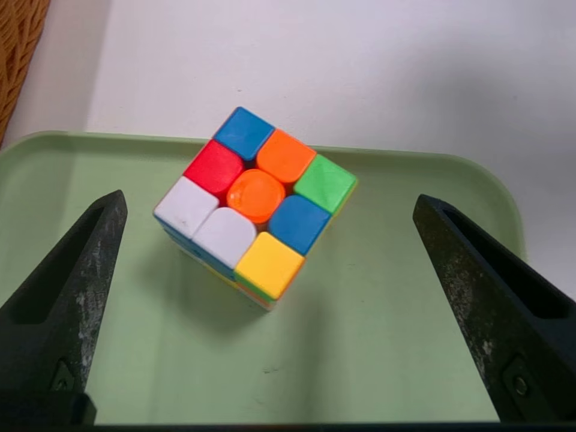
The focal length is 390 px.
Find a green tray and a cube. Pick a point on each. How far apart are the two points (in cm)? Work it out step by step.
Green tray: at (353, 356), depth: about 17.7 cm
Cube: at (252, 203), depth: about 14.1 cm
Difference in the image plane: about 8.3 cm
Depth difference = 17.7 - 14.1 = 3.6 cm
Total distance = sqrt(difference in the image plane^2 + depth difference^2) = sqrt(8.3^2 + 3.6^2) = 9.0 cm
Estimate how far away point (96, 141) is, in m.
0.21
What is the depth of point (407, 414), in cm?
16.9
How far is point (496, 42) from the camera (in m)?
0.23
